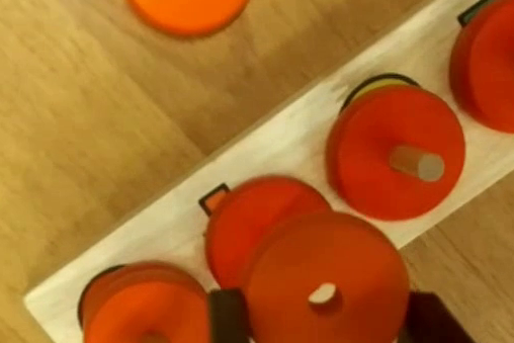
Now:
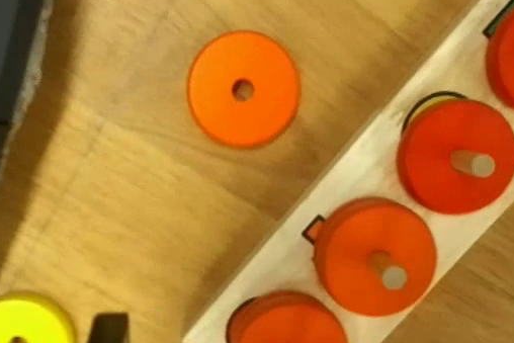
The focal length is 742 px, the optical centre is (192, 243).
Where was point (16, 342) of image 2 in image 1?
out of view
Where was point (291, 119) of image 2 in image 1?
[236, 16]
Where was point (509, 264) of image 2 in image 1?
[428, 256]
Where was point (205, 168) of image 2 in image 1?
[116, 47]
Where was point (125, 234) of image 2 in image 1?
out of view
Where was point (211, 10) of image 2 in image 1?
out of view
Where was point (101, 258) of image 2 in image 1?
out of view
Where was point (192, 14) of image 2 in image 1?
out of view
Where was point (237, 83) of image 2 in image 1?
out of view
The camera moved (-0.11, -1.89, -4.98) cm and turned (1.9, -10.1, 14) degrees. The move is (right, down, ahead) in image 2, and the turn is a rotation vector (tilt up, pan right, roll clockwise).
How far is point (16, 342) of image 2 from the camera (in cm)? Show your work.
In image 1: out of view, so can't triangulate
Depth ≈ 26.6 cm
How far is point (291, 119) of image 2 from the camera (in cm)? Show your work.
In image 1: (236, 16)
Lens distortion: small
With the camera's turn undone = (236, 16) rotated by (-1.9, 10.1, -14) degrees = (313, 18)
Shift in y = 18 - 119 = -101 px
Pixels from centre = 18 - 243 = -225 px
Depth = (focal length × move down - pixels from centre × move ahead) / shift = (742 × (-1.89) - (-225) × (-4.98)) / (-101) = (-1402.38 - 1120.5) / (-101) = -2522.88 / (-101) = 25.0 cm
